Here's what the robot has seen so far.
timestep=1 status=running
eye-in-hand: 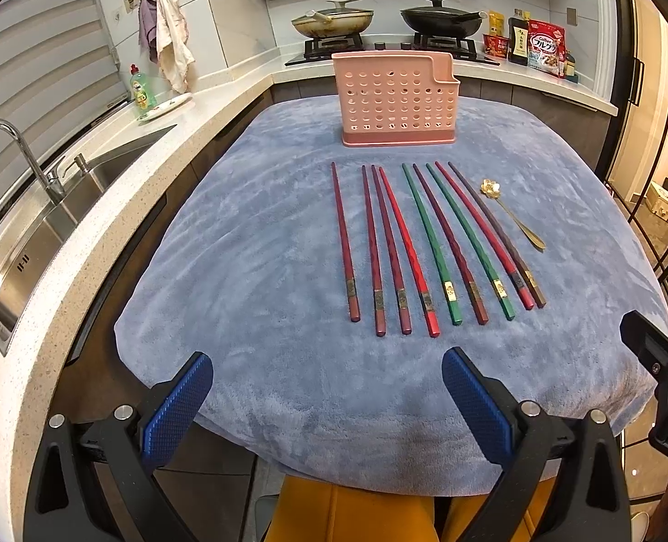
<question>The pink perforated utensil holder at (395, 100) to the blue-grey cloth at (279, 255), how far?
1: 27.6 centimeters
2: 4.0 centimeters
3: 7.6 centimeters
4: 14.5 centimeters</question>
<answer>1</answer>
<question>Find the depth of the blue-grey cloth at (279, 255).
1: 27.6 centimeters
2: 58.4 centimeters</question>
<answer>1</answer>
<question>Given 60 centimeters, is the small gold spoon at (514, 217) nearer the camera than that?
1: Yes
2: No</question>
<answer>1</answer>
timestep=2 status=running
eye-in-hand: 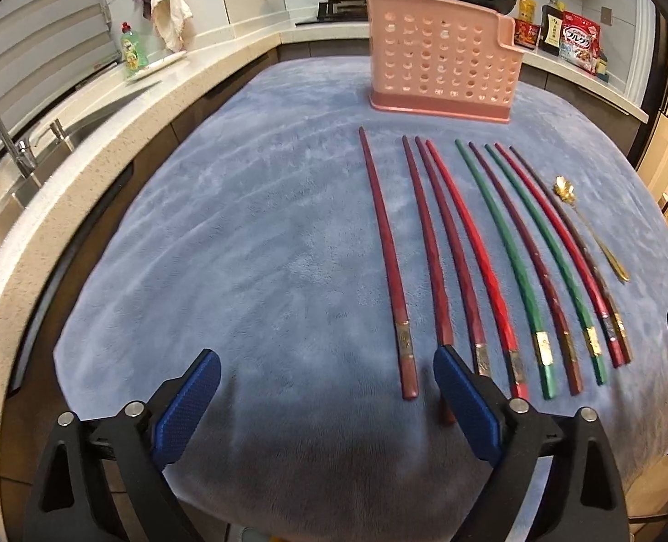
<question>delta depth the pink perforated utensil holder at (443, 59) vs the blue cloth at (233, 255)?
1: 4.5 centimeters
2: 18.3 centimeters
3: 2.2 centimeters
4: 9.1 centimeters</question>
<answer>1</answer>
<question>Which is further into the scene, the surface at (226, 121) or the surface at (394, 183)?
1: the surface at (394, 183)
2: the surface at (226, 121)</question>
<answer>2</answer>
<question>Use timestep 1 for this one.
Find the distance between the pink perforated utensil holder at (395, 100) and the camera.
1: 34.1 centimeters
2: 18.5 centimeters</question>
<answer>1</answer>
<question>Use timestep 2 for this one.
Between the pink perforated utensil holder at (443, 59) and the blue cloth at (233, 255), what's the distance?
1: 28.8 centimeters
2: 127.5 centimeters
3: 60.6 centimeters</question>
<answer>1</answer>
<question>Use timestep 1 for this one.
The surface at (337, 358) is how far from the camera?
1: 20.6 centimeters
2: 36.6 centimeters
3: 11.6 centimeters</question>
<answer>1</answer>
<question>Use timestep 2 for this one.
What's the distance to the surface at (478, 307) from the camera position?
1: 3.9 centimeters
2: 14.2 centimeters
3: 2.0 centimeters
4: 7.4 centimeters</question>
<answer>2</answer>
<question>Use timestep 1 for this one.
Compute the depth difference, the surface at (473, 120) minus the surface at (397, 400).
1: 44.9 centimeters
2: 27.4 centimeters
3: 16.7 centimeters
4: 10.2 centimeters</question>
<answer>2</answer>
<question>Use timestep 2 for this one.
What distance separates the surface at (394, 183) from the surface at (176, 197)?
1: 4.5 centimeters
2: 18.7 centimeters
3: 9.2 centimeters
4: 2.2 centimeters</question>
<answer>2</answer>
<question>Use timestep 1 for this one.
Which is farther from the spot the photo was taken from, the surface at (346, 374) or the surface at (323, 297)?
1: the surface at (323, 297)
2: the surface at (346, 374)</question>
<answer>1</answer>
